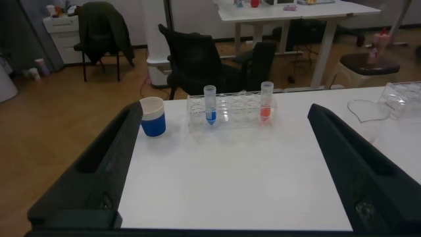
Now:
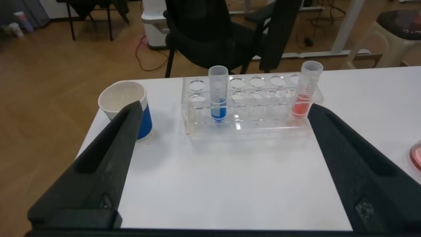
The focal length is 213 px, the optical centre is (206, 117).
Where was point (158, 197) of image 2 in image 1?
[172, 168]
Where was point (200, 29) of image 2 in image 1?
[198, 69]
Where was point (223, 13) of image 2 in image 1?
[216, 57]
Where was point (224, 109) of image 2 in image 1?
[215, 113]
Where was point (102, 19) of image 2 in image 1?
[111, 64]
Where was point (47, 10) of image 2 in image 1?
[63, 57]
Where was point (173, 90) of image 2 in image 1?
[179, 107]
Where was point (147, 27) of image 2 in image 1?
[151, 70]
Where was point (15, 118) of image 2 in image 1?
[30, 148]
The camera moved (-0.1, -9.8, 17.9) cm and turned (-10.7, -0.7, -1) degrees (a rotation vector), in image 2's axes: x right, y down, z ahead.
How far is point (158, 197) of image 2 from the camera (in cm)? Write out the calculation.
Match in image 1: (172, 168)
Lens distortion: small
Without the rotation = (172, 168) rotated by (10.7, 0.7, 1) degrees = (175, 127)
Disparity in y = 127 − 197 = -70 px
Pixels from centre = 127 − 117 = 10 px
Depth = (focal length × move down − pixels from centre × move ahead) ÷ disparity = (213 × (-9.8) − 10 × 17.9) ÷ (-70) = (-2087.4 − 179) ÷ (-70) = -2266.4 ÷ (-70) = 32.4 cm
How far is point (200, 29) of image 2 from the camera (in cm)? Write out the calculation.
Match in image 1: (198, 69)
Lens distortion: small
Without the rotation = (198, 69) rotated by (10.7, 0.7, 1) degrees = (201, 25)
Disparity in y = 25 − 29 = -4 px, too small to triangulate
Depth ≈ 96.4 cm
